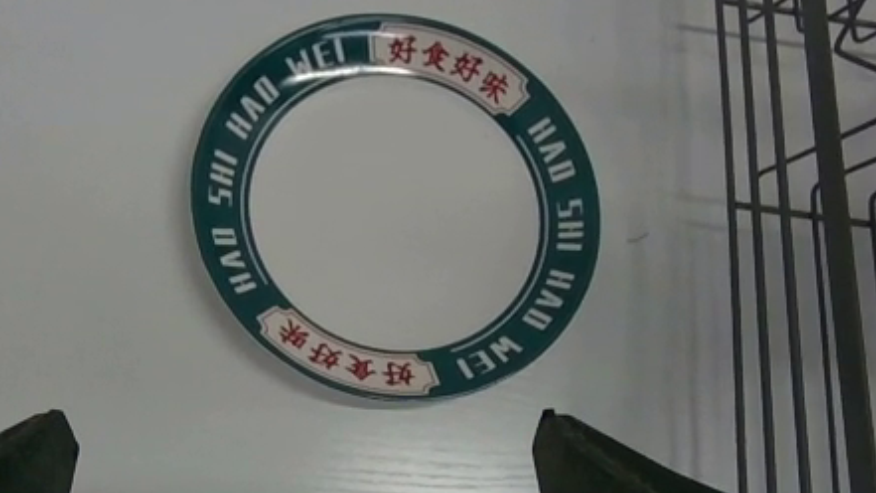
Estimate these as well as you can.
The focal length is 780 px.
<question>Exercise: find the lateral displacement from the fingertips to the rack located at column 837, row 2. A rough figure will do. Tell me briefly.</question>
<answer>Looks like 28 centimeters right.</answer>
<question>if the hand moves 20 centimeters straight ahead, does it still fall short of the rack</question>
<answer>yes</answer>
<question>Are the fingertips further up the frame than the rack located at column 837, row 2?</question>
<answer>No.</answer>
